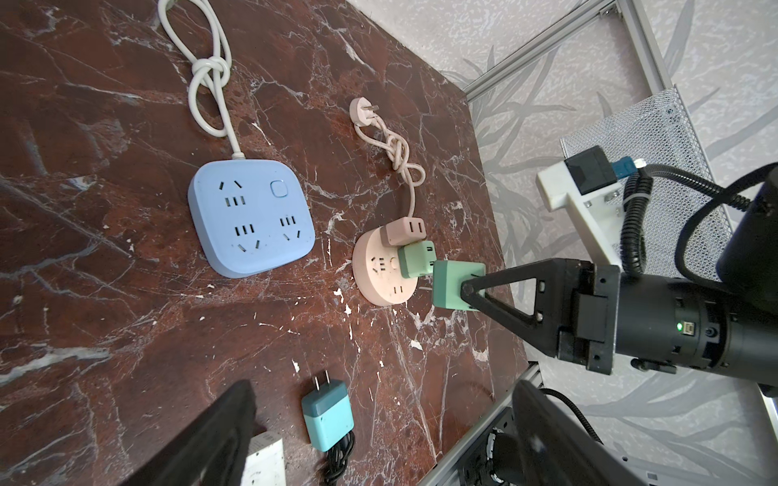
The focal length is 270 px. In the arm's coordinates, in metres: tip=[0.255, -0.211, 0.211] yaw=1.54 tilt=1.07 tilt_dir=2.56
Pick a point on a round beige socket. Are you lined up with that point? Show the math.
Round beige socket: at (382, 284)
Spot straight below the gripper: (215, 377)
Offset right in the image ≈ 0.160 m
Offset up in the image ≈ 0.094 m
Image right, in the arm's axes = (cos(yaw), sin(yaw)) = (cos(1.54), sin(1.54)) = (0.031, 1.000)
Image up, in the arm's axes = (-sin(yaw), cos(yaw)) = (-1.000, 0.031)
Move = offset right · image right + offset up · image up = 0.160 · (0.031, 1.000) + 0.094 · (-1.000, 0.031) = (-0.089, 0.163) m
Target = tip + move = (0.255, -0.211) + (-0.089, 0.163) = (0.166, -0.048) m
Length of the move = √((-0.089)² + 0.163²) = 0.186 m
Lined up (within 0.02 m)? 0.186 ≥ 0.02, so no
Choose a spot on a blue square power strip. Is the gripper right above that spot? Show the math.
Blue square power strip: at (247, 198)
Spot straight below the gripper: (215, 377)
Offset right in the image ≈ -0.011 m, ignoring height (the point only appears right of the landing spot because of the viewpoint)
Offset up in the image ≈ 0.141 m
Image right, in the arm's axes = (cos(yaw), sin(yaw)) = (cos(1.54), sin(1.54)) = (0.031, 1.000)
Image up, in the arm's axes = (-sin(yaw), cos(yaw)) = (-1.000, 0.031)
Move = offset right · image right + offset up · image up = -0.011 · (0.031, 1.000) + 0.141 · (-1.000, 0.031) = (-0.141, -0.007) m
Target = tip + move = (0.255, -0.211) + (-0.141, -0.007) = (0.114, -0.218) m
Length of the move = √((-0.141)² + (-0.007)²) = 0.141 m
Lined up (within 0.02 m)? 0.141 ≥ 0.02, so no
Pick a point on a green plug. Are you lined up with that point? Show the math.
Green plug: at (417, 254)
Spot straight below the gripper: (215, 377)
Offset right in the image ≈ 0.189 m
Offset up in the image ≈ 0.130 m
Image right, in the arm's axes = (cos(yaw), sin(yaw)) = (cos(1.54), sin(1.54)) = (0.031, 1.000)
Image up, in the arm's axes = (-sin(yaw), cos(yaw)) = (-1.000, 0.031)
Move = offset right · image right + offset up · image up = 0.189 · (0.031, 1.000) + 0.130 · (-1.000, 0.031) = (-0.124, 0.193) m
Target = tip + move = (0.255, -0.211) + (-0.124, 0.193) = (0.131, -0.018) m
Length of the move = √((-0.124)² + 0.193²) = 0.229 m
Lined up (within 0.02 m)? 0.229 ≥ 0.02, so no
